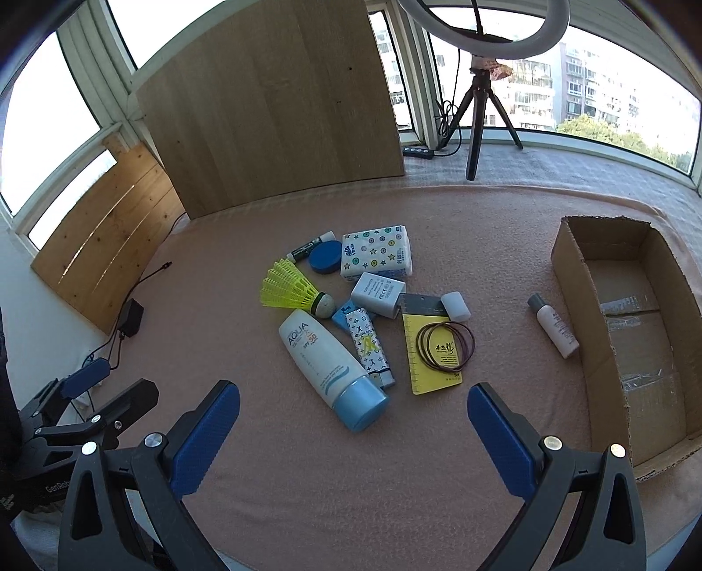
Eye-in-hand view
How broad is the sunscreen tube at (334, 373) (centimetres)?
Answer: 4.5 cm.
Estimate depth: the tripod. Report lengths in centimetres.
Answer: 29.7 cm.
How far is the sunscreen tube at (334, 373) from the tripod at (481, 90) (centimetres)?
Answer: 46.8 cm.
